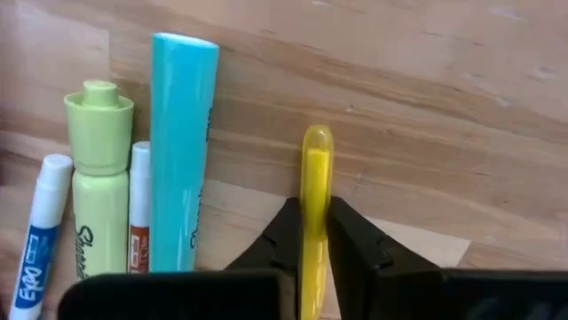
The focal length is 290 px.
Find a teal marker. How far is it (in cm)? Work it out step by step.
Position in the image: (181, 152)
Opposite edges: (150, 152), (206, 154)
Size in the image = √((206 - 150)² + (154 - 152)²) = 56 px
Real size ≈ 1.7 cm
Distance from the camera = focal length × real size / size in the image = 290 × 1.7 / 56 = 8.8 cm
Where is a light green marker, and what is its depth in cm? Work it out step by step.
Position in the image: (100, 178)
Opposite edges: (72, 180), (129, 176)
Size in the image = √((129 - 72)² + (180 - 176)²) = 57 px
Real size ≈ 1.9 cm
Distance from the camera = focal length × real size / size in the image = 290 × 1.9 / 57 = 9.7 cm
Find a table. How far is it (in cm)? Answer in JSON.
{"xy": [461, 106], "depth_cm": 9.6}
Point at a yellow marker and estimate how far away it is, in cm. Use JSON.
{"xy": [315, 178], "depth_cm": 10.0}
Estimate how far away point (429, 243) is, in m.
0.119
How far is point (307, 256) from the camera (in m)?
0.110
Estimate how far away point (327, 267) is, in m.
0.124
